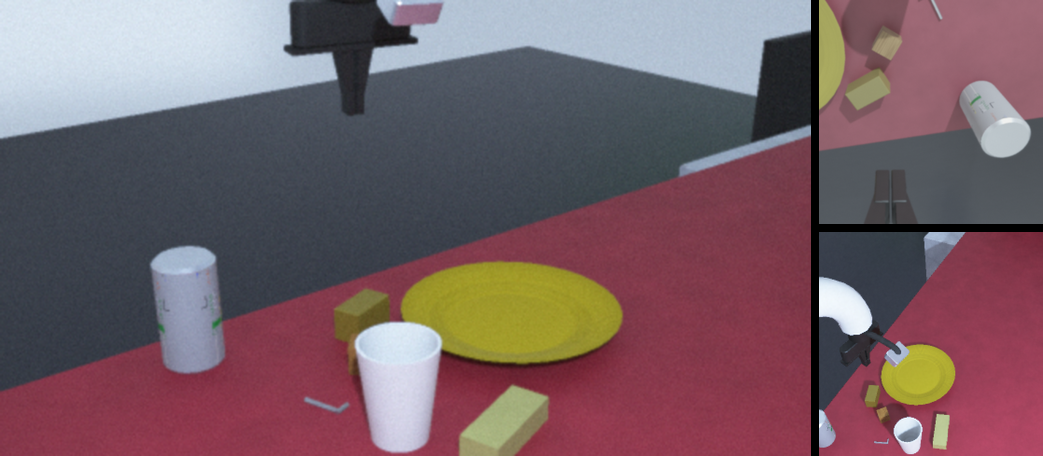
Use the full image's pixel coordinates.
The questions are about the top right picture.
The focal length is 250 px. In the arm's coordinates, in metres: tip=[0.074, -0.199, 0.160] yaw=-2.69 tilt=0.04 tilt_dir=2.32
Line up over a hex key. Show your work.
Hex key: at (933, 2)
Where the gripper would land: (887, 50)
Offset right in the image ≈ 0.065 m
Offset up in the image ≈ 0.062 m
Image right, in the arm's axes = (cos(yaw), sin(yaw)) = (cos(-2.69), sin(-2.69)) = (-0.900, -0.436)
Image up, in the arm's axes = (-sin(yaw), cos(yaw)) = (0.436, -0.900)
Move = offset right * image right + offset up * image up = 0.065 * (-0.900, -0.436) + 0.062 * (0.436, -0.900) = (-0.031, -0.084) m
Goal = tip + move = (0.074, -0.199) + (-0.031, -0.084) = (0.043, -0.283) m
Length of the move = sqrt((-0.031)^2 + (-0.084)^2) = 0.090 m
Already lined up (within 0.02 m)? 0.090 >= 0.02, so no
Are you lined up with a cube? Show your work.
Cube: at (887, 43)
Where the gripper would land: (887, 50)
Offset right in the image ≈ -0.001 m
Offset up in the image ≈ 0.012 m
Image right, in the arm's axes = (cos(yaw), sin(yaw)) = (cos(-2.69), sin(-2.69)) = (-0.900, -0.436)
Image up, in the arm's axes = (-sin(yaw), cos(yaw)) = (0.436, -0.900)
Move = offset right * image right + offset up * image up = -0.001 * (-0.900, -0.436) + 0.012 * (0.436, -0.900) = (0.006, -0.010) m
Goal = tip + move = (0.074, -0.199) + (0.006, -0.010) = (0.080, -0.209) m
Length of the move = sqrt(0.006^2 + (-0.010)^2) = 0.012 m
Lined up (within 0.02 m)? 0.012 < 0.02, so yes
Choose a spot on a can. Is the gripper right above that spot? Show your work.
Can: at (993, 120)
Where the gripper would land: (887, 50)
Offset right in the image ≈ 0.137 m
Offset up in the image ≈ -0.068 m
Image right, in the arm's axes = (cos(yaw), sin(yaw)) = (cos(-2.69), sin(-2.69)) = (-0.900, -0.436)
Image up, in the arm's axes = (-sin(yaw), cos(yaw)) = (0.436, -0.900)
Move = offset right * image right + offset up * image up = 0.137 * (-0.900, -0.436) + (-0.068) * (0.436, -0.900) = (-0.153, 0.001) m
Goal = tip + move = (0.074, -0.199) + (-0.153, 0.001) = (-0.079, -0.198) m
Length of the move = sqrt((-0.153)^2 + 0.001^2) = 0.153 m
Lined up (within 0.02 m)? 0.153 >= 0.02, so no
